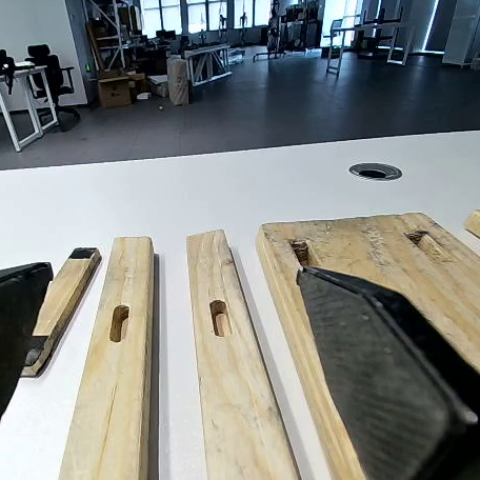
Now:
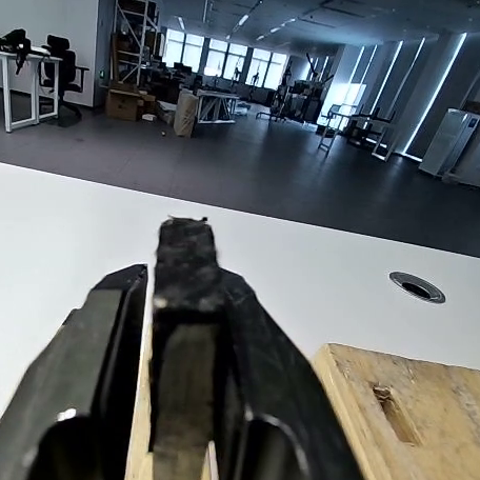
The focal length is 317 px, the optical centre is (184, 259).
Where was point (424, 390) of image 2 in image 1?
[336, 235]
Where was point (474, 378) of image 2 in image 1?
[387, 220]
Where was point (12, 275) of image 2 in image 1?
[30, 241]
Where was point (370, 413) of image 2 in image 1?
[282, 256]
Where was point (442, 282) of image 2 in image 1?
[405, 161]
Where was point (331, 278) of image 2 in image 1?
[291, 184]
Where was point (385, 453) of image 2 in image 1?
[287, 274]
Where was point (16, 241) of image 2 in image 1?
[29, 220]
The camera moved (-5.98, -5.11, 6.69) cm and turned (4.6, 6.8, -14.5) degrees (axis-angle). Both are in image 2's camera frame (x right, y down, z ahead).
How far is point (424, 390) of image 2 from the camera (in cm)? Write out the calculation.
Same point in image 1: (336, 235)
Lens distortion: small
With the camera's turn undone = (336, 235) rotated by (-4.6, -6.8, 14.5) degrees = (291, 293)
Parallax in x = 291 - 424 = -133 px
Pixels from centre = 291 - 184 = 107 px
Depth = (focal length × move right - pixels from centre × move ahead) / parallax = (317 × (-5.98) - 107 × 6.69) / (-133) = (-1895.66 - 715.83) / (-133) = -2611.49 / (-133) = 19.6 cm
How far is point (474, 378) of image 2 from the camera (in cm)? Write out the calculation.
Same point in image 1: (387, 220)
Lens distortion: small
With the camera's turn undone = (387, 220) rotated by (-4.6, -6.8, 14.5) degrees = (338, 291)
Parallax in x = 338 - 474 = -136 px
Pixels from centre = 338 - 184 = 154 px
Depth = (focal length × move right - pixels from centre × move ahead) / parallax = (317 × (-5.98) - 154 × 6.69) / (-136) = (-1895.66 - 1030.26) / (-136) = -2925.92 / (-136) = 21.5 cm
